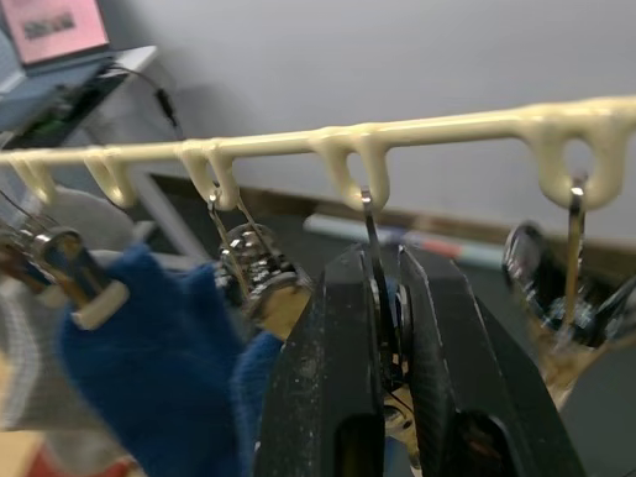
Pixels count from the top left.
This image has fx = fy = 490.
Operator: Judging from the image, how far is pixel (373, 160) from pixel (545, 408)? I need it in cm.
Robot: 6.0 cm
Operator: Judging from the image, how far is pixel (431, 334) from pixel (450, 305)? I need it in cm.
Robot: 0.6 cm
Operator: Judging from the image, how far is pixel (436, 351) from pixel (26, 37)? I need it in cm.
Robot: 134.9 cm
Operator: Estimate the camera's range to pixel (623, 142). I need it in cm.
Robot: 7.6 cm
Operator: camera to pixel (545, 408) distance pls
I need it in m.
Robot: 0.062 m
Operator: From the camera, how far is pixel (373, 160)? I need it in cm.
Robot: 10.4 cm
